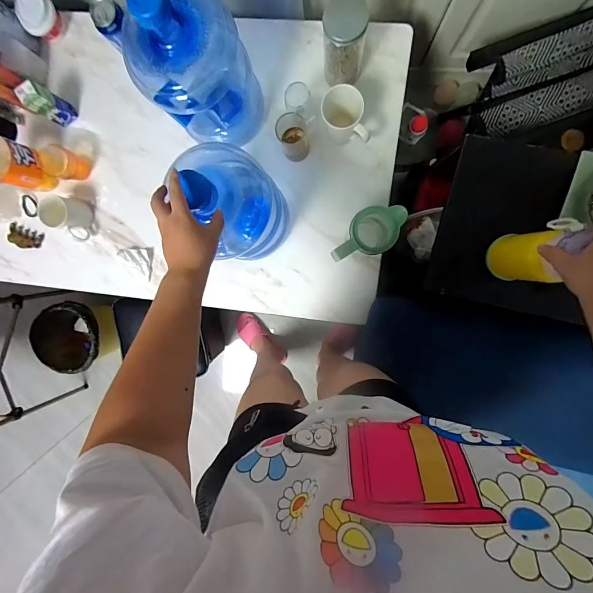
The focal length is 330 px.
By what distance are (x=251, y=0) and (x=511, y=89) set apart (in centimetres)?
65.9

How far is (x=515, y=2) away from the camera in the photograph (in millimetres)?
805

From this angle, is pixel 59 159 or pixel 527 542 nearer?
pixel 527 542

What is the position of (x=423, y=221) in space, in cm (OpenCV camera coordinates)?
(30.1, -17.7, 79.1)

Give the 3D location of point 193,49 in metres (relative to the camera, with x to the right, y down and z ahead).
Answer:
(-0.176, -0.422, 0.571)

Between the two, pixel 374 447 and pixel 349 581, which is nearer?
pixel 349 581

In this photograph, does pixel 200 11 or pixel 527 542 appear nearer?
pixel 527 542

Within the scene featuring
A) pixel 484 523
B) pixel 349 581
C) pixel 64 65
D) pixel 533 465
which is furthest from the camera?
pixel 64 65

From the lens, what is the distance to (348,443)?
0.275 meters

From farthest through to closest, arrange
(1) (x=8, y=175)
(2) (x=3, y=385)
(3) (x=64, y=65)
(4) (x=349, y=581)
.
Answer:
1. (2) (x=3, y=385)
2. (3) (x=64, y=65)
3. (1) (x=8, y=175)
4. (4) (x=349, y=581)

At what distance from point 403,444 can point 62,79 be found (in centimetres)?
107.8

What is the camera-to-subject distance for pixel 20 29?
0.748m

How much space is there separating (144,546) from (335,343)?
1109 millimetres

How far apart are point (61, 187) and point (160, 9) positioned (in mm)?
589

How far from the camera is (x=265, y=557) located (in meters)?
0.184

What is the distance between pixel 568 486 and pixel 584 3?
43.39 inches

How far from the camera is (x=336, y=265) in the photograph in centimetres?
83.1

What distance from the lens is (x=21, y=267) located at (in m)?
0.911

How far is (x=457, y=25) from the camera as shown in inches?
34.49

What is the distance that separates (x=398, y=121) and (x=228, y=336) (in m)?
0.959

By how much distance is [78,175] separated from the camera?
0.818 m

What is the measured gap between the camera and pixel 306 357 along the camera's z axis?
132.0 cm

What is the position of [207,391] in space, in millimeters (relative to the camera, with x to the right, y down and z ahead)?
(-387, 414, 1424)
